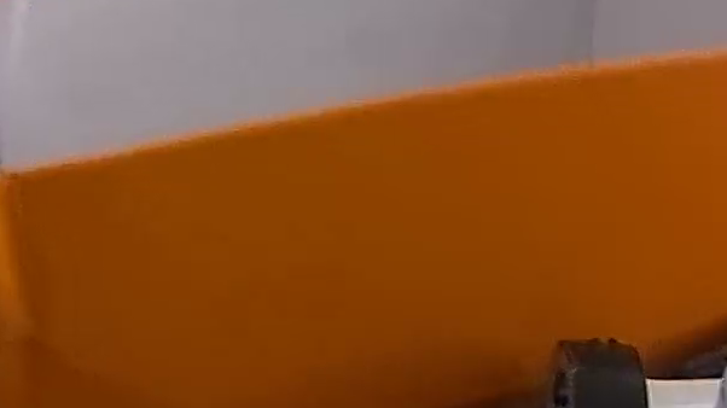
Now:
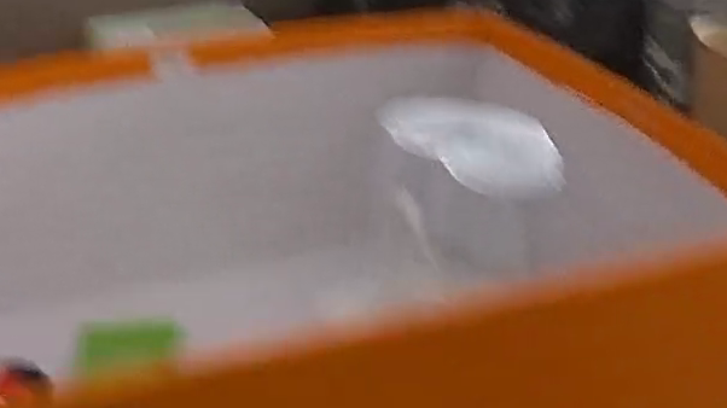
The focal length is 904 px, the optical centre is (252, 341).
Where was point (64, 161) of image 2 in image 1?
[211, 7]
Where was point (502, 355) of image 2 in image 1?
[660, 107]
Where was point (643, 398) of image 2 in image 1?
out of view
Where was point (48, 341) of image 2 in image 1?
hidden
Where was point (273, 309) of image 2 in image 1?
hidden
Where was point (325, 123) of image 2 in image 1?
out of view
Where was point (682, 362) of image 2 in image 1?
out of view
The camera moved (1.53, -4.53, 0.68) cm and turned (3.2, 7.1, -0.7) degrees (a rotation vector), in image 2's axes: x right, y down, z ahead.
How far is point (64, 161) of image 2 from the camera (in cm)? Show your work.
Match in image 1: (211, 7)
Lens distortion: too large to triangulate
Depth by eye ≈ 34.2 cm
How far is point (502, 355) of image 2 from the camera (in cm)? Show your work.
Match in image 1: (660, 107)
Lens distortion: too large to triangulate
Depth by eye ≈ 19.4 cm
